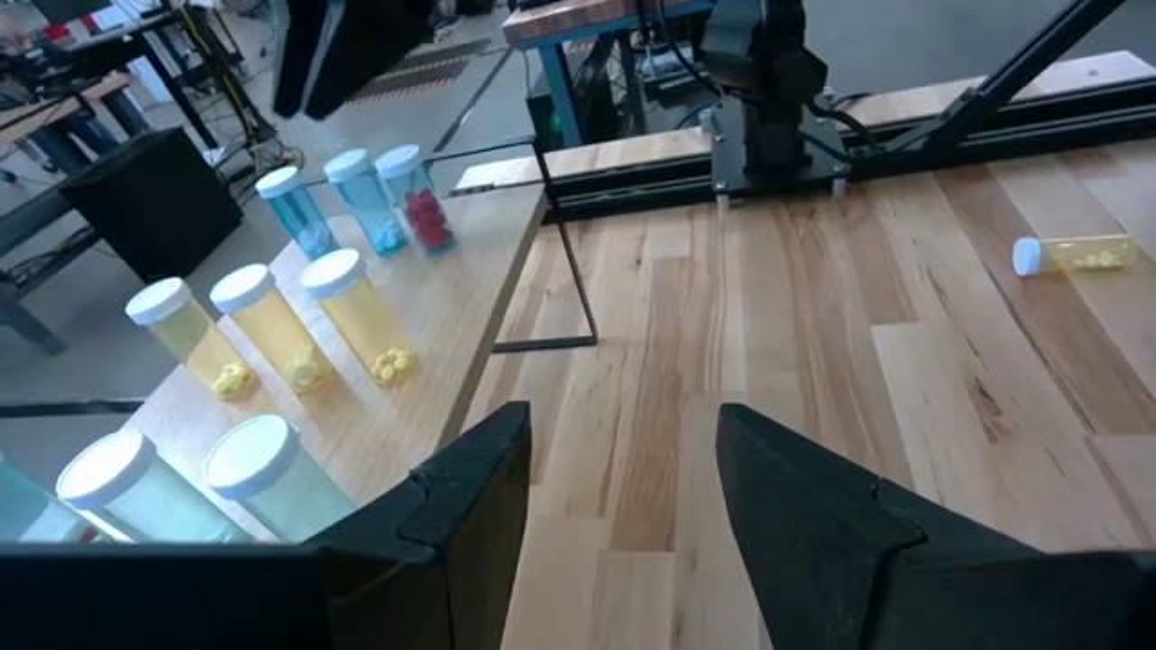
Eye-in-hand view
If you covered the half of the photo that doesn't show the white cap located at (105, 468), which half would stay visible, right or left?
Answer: left
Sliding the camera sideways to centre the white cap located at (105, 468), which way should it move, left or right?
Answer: left
